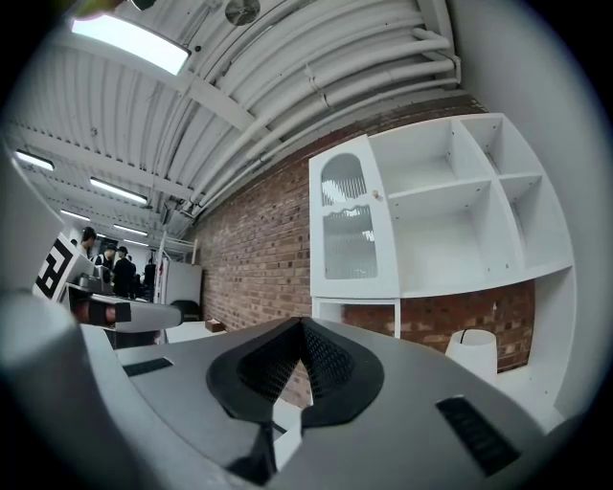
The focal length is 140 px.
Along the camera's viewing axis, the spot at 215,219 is 206.4 cm out.
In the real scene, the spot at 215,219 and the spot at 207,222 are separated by 42.9 cm, point to point.
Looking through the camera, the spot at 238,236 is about 151.4 cm away.
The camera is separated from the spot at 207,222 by 230.6 cm.
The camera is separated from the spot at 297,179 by 116.8 cm.
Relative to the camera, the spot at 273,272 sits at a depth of 109.3 cm.
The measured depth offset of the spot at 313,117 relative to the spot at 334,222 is 48.6 cm.
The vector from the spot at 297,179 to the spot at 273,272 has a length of 79.7 cm.
